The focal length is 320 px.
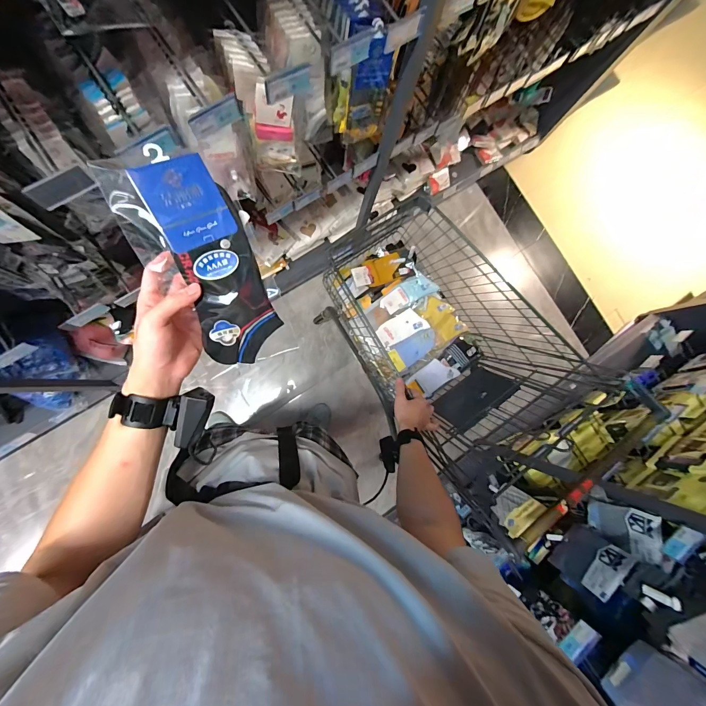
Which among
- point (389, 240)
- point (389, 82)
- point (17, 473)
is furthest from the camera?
point (17, 473)

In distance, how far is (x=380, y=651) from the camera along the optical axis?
212 millimetres

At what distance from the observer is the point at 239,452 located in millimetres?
519

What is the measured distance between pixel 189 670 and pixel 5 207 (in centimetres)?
70.9

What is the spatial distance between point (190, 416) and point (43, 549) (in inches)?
6.79

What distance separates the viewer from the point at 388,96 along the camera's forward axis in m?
0.728

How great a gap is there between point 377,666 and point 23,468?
5.602 ft

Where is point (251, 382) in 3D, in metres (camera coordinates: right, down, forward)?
(-0.454, 0.134, 1.440)

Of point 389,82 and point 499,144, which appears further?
point 499,144

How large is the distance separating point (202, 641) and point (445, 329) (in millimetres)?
1005

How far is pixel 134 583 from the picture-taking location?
225mm

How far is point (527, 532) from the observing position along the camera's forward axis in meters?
0.677

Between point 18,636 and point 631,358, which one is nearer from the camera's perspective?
point 18,636

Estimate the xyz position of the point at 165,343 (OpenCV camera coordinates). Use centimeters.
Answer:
(-20.6, -1.0, 35.5)

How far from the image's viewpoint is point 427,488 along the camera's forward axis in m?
0.521

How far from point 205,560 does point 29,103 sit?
744 mm

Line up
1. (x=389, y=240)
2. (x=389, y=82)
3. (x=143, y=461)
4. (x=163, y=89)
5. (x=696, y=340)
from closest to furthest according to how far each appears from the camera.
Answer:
(x=143, y=461) → (x=163, y=89) → (x=389, y=82) → (x=389, y=240) → (x=696, y=340)

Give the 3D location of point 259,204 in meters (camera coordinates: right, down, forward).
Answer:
(-0.320, -0.507, 1.103)

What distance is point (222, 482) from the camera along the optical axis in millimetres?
470

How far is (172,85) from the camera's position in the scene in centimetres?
54.6

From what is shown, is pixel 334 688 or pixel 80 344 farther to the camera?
pixel 80 344

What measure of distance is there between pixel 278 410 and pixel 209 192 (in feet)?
3.957

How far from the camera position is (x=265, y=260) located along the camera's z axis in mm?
1332
